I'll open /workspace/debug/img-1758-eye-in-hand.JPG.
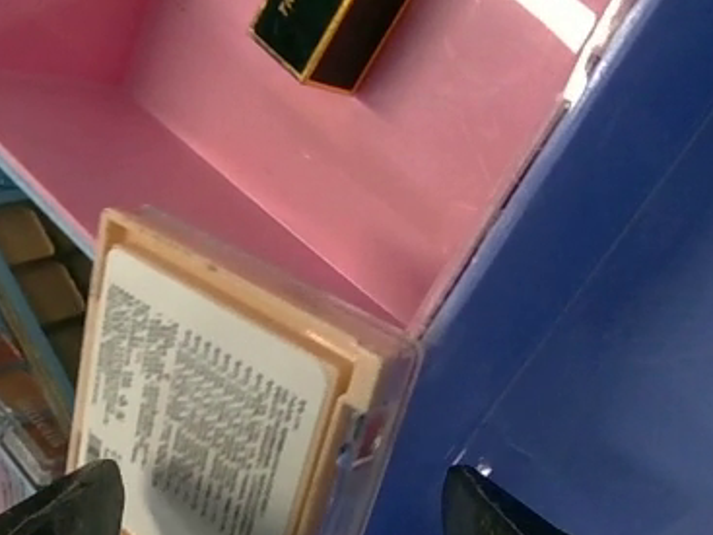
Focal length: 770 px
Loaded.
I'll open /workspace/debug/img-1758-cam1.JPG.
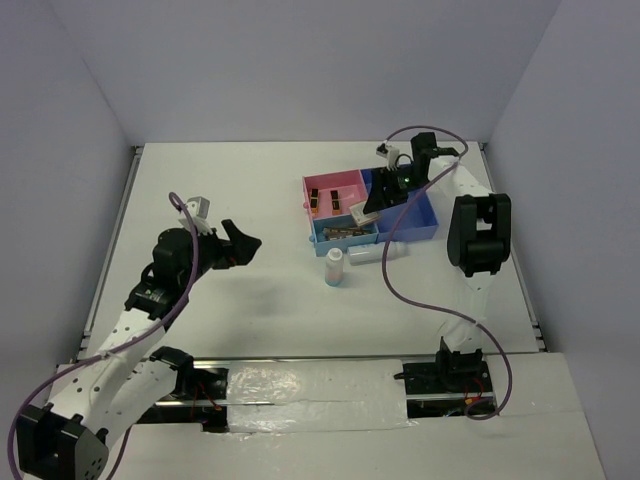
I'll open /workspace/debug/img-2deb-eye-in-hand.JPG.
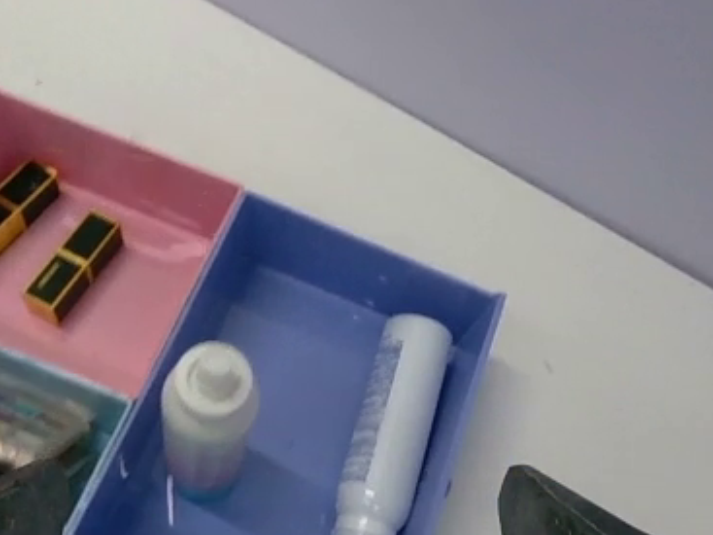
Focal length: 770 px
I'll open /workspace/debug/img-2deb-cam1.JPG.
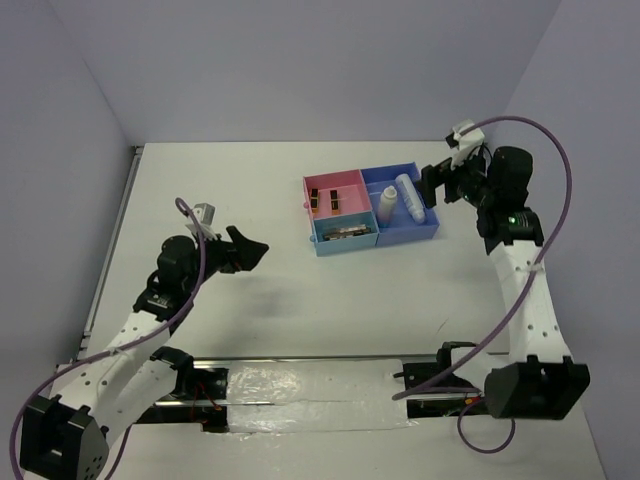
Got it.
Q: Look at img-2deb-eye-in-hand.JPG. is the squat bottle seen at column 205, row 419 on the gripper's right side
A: No.
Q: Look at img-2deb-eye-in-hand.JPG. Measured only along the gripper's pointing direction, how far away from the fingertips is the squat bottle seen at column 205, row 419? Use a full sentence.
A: The axial distance from the jaws to the squat bottle seen at column 205, row 419 is 117 mm.
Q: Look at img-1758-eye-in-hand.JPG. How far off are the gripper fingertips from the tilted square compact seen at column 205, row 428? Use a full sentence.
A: From the fingertips, the distance to the tilted square compact seen at column 205, row 428 comes to 19 mm.
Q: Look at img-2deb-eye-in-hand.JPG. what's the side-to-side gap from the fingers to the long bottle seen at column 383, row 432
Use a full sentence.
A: The sideways correction needed to align the end effector with the long bottle seen at column 383, row 432 is 47 mm right.
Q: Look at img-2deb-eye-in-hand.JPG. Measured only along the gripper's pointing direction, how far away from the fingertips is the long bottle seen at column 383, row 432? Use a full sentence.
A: Along the tool axis, the long bottle seen at column 383, row 432 sits beyond the tool tip by 176 mm.
